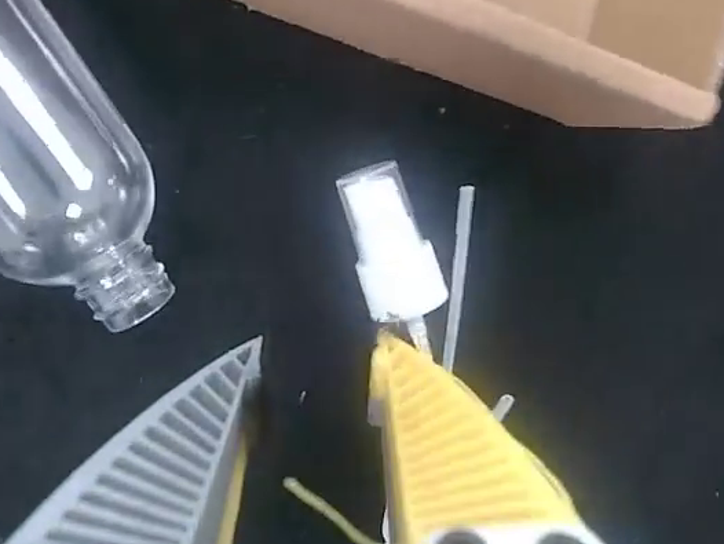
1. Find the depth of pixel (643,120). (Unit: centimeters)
Approximately 16.8 cm.
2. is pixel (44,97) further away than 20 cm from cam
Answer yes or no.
No.
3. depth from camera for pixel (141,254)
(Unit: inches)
Approximately 5.8 in.
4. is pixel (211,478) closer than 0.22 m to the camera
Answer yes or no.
Yes.
